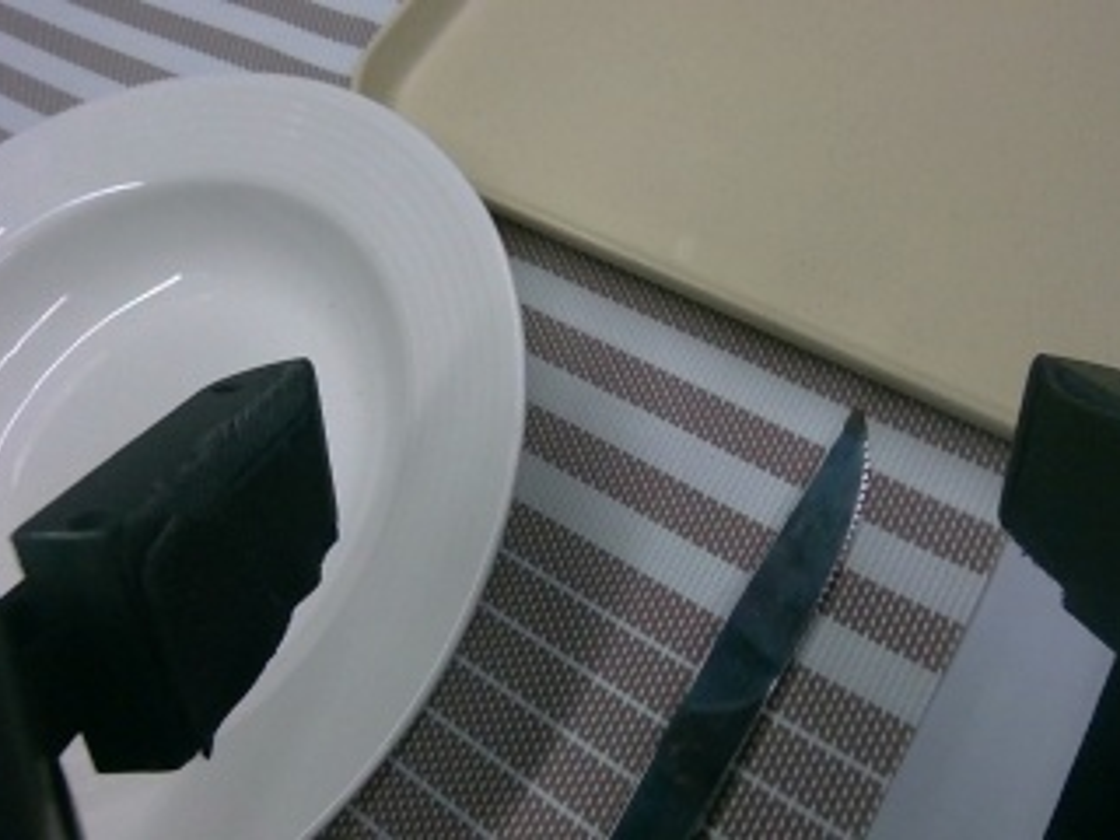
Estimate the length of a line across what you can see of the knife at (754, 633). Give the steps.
Actual span ≈ 1.4 cm
Edges: (729, 620), (791, 653)
Apparent span = √((791 − 729)² + (653 − 620)²) = 70 px
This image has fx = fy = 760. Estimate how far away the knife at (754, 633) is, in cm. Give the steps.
Distance = focal length × actual span / apparent span = 760 × 1.4 / 70 = 15.2 cm
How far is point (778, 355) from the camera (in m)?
0.185
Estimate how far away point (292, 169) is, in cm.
19.4
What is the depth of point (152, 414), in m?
0.202
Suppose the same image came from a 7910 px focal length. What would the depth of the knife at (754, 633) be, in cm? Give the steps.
Distance = focal length × actual span / apparent span = 7910 × 1.4 / 70 = 158.2 cm
